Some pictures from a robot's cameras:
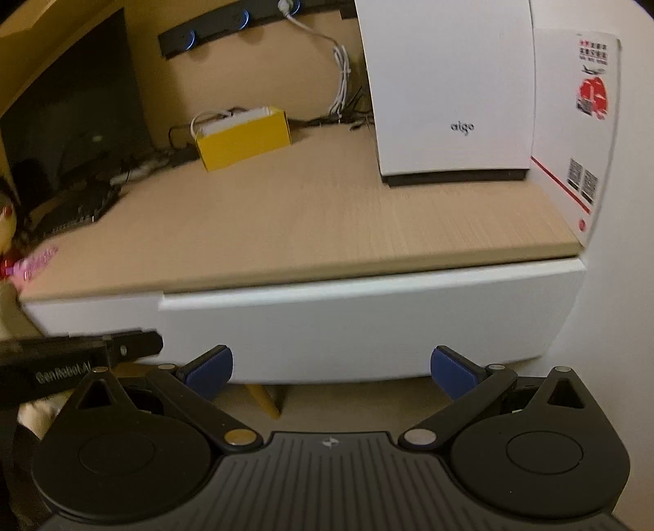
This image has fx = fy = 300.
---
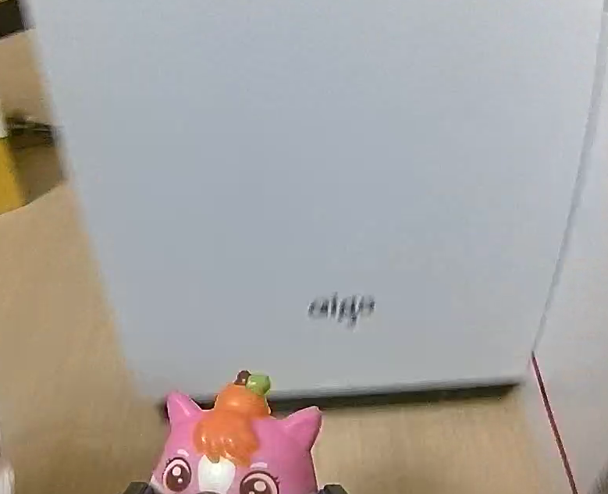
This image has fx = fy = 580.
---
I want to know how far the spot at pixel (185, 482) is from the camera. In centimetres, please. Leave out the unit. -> 11
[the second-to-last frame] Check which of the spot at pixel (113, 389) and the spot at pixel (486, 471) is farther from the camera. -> spot at pixel (113, 389)
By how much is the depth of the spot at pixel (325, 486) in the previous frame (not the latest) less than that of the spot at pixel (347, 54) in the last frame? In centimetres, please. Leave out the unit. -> 17
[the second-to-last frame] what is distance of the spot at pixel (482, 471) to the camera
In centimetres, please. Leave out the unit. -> 4
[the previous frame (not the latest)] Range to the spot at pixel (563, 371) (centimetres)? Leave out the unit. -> 7
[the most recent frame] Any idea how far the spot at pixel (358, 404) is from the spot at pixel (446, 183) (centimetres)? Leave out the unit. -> 14
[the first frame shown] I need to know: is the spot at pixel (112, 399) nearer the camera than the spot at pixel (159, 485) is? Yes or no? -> No
